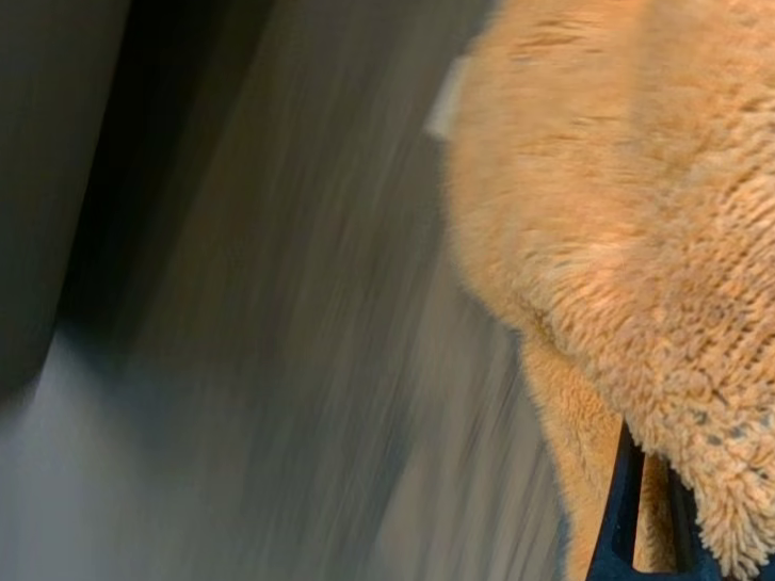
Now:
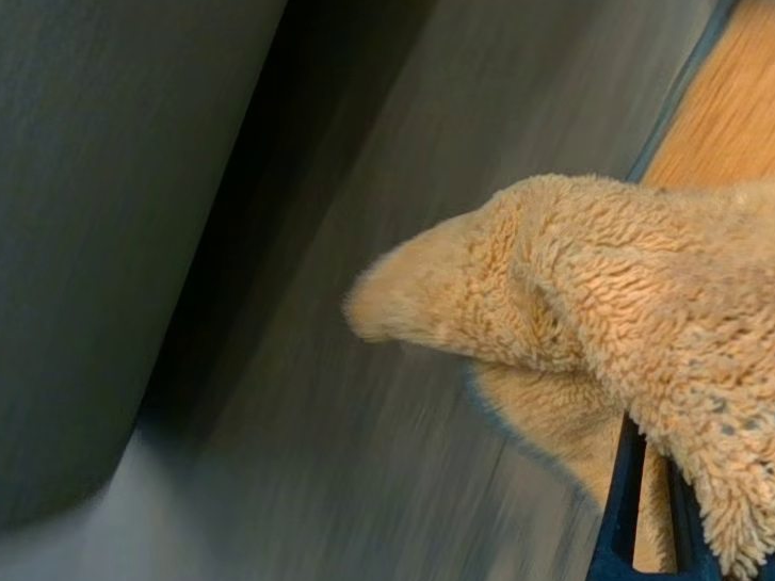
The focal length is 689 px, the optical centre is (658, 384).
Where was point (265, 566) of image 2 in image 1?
[195, 474]
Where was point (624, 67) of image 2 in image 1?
out of view
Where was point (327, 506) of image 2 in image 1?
[250, 409]
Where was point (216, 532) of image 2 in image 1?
[146, 442]
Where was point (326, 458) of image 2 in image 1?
[247, 360]
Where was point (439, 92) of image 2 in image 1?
out of view
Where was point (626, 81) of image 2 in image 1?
out of view
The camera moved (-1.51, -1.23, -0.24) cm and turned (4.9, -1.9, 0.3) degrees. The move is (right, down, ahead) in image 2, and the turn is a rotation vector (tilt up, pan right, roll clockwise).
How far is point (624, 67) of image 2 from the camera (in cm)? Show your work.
Match in image 1: out of view, so can't triangulate
Depth ≈ 14.0 cm
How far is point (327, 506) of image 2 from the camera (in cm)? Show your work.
Match in image 1: (250, 409)
Lens distortion: small
With the camera's turn undone = (250, 409) rotated by (-4.9, 1.9, -0.3) degrees = (278, 469)
Disparity in x = 278 − 327 = -49 px
Pixels from centre = 278 − 658 = -380 px
Depth = (focal length × move right − pixels from centre × move ahead) ÷ disparity = (689 × (-1.51) − (-380) × (-0.24)) ÷ (-49) = (-1040.39 − 91.2) ÷ (-49) = -1131.59 ÷ (-49) = 23.1 cm
